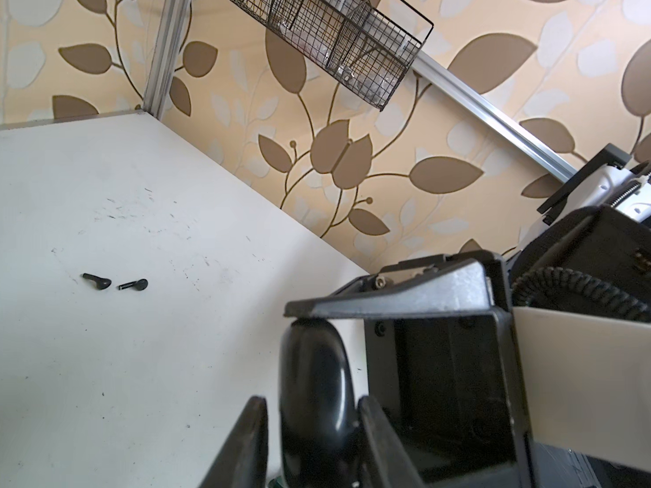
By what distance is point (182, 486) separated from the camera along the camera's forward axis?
27.4cm

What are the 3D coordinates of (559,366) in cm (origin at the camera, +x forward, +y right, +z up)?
(11.5, 8.8, -4.3)

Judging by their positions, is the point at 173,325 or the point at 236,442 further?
the point at 173,325

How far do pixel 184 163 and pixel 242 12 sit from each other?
0.331 meters

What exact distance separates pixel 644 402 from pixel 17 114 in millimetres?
771

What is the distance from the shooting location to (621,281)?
6.07 inches

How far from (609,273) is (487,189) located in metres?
0.576

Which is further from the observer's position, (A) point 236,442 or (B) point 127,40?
(B) point 127,40

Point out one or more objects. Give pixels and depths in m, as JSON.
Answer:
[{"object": "glossy black charging case", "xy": [314, 393], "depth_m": 0.073}]

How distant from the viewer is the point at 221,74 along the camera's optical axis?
69.7 cm

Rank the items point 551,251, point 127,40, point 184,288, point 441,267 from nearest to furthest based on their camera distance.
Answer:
point 441,267 < point 551,251 < point 184,288 < point 127,40

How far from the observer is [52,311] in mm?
311

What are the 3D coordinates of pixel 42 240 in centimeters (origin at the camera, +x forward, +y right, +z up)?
(35.7, -35.9, 0.4)

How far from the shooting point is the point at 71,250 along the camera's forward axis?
14.53 inches

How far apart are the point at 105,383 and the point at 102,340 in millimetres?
47

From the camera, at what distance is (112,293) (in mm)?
361

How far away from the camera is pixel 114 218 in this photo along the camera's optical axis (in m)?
0.438

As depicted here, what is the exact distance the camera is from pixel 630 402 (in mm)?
97
